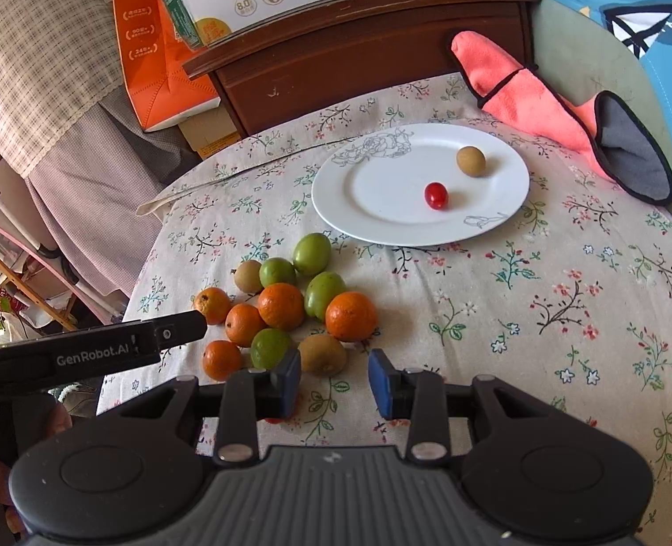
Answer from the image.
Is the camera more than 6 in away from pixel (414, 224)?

yes

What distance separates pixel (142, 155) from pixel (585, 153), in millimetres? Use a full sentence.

Pixel (585, 153) lies at a distance from pixel (142, 155) of about 685 mm.

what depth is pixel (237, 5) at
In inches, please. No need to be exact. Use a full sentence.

The camera sees pixel (237, 5) at a depth of 13 in.

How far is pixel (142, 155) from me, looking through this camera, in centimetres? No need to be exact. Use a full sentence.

Measured from the camera, pixel (142, 155) is 51 cm away.

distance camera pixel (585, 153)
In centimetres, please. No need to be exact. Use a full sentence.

Measured from the camera, pixel (585, 153) is 26 cm away.

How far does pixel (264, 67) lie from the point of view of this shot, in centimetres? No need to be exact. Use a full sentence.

The range from the camera to pixel (264, 67) is 36 cm.

